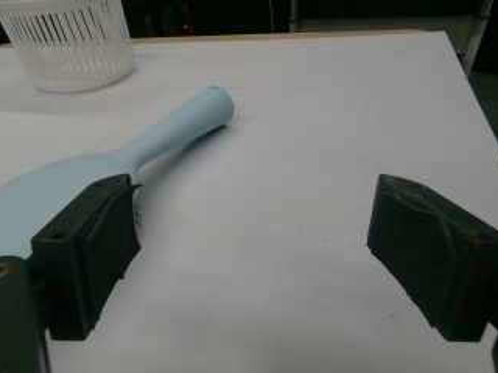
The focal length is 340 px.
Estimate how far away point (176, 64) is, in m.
0.398
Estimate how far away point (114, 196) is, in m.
0.086
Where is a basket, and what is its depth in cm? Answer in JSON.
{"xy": [69, 34], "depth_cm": 32.3}
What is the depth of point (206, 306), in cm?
14.8
